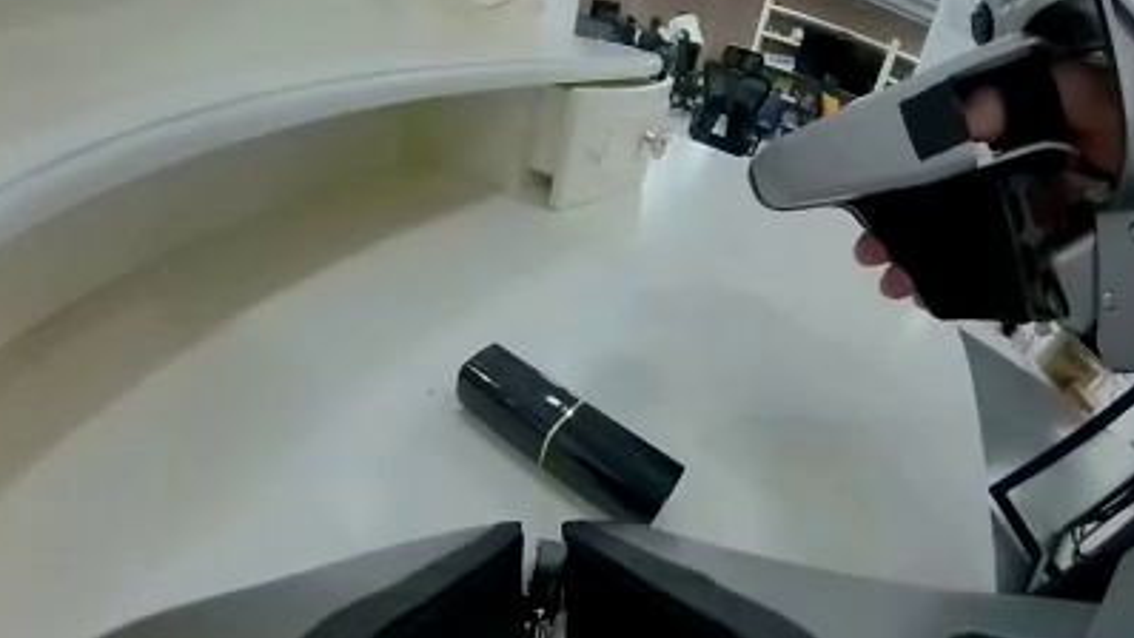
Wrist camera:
- the tube width (real): 2.4 cm
- object length the tube: 7.3 cm
